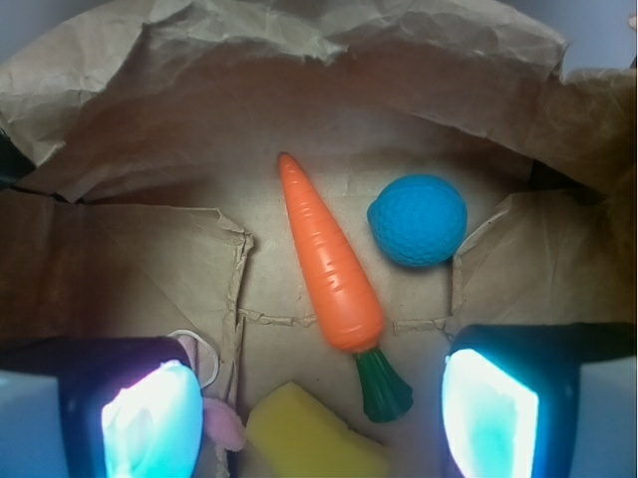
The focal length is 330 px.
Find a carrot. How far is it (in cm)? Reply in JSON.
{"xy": [333, 256], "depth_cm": 14.5}
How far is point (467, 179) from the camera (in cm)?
15.8
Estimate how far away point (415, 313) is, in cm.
16.1
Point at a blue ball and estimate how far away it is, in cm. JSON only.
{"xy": [419, 218], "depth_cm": 13.4}
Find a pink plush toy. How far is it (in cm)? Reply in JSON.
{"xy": [226, 423], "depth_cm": 13.6}
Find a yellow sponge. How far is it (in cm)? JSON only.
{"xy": [310, 438], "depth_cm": 13.1}
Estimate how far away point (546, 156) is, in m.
0.104
